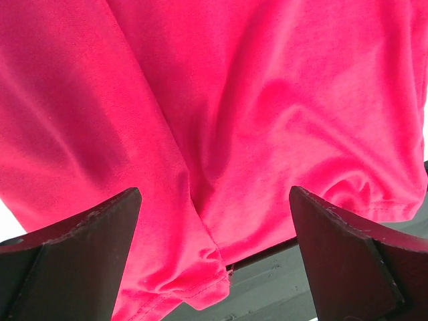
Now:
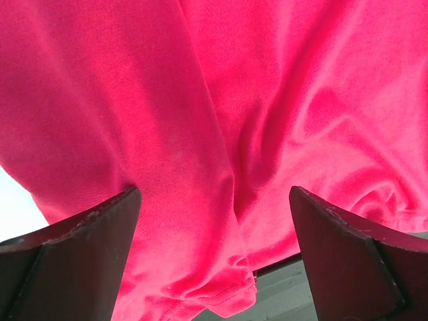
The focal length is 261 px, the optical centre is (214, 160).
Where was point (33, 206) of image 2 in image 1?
[4, 206]
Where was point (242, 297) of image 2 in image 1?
[214, 290]
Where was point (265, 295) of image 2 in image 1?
[245, 287]
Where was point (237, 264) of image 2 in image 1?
[208, 257]
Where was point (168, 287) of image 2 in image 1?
[144, 281]
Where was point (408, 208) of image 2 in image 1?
[385, 197]
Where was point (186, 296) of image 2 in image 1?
[160, 289]
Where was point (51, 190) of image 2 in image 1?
[16, 189]
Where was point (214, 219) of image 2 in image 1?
[177, 212]
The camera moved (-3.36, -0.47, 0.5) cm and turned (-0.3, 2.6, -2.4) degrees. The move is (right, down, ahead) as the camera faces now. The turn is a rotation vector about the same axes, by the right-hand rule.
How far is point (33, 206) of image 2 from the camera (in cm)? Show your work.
Same point in image 1: (4, 206)
Lens distortion: too large to triangulate
Depth ≈ 14.6 cm
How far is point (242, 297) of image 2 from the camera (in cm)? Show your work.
Same point in image 1: (214, 290)
Lens distortion: small
Corrected for the turn = (214, 290) rotated by (0.3, -2.6, 2.4) degrees = (197, 288)
Shift in x = 197 - 242 = -45 px
Pixels from centre = 197 - 214 = -17 px
Depth = (focal length * move right - pixels from centre * move ahead) / shift = (261 * (-3.36) - (-17) * 0.5) / (-45) = (-876.96 - (-8.5)) / (-45) = -868.46 / (-45) = 19.3 cm
